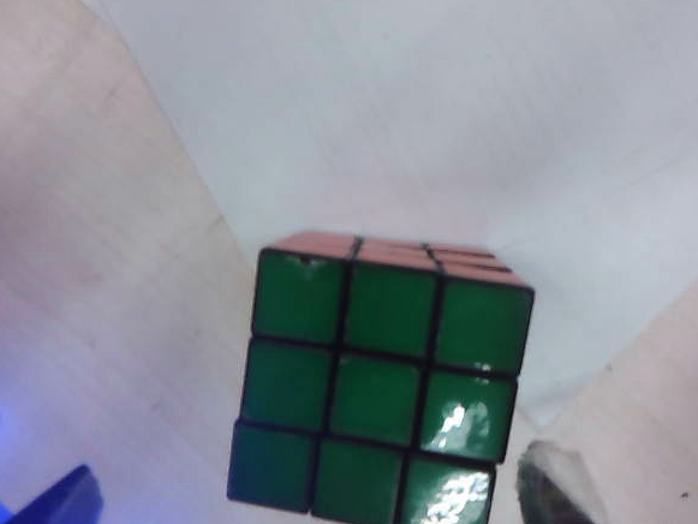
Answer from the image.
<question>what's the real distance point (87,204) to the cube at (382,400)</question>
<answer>0.121 m</answer>
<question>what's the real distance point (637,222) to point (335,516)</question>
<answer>0.119 m</answer>
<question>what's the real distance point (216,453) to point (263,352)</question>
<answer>0.086 m</answer>
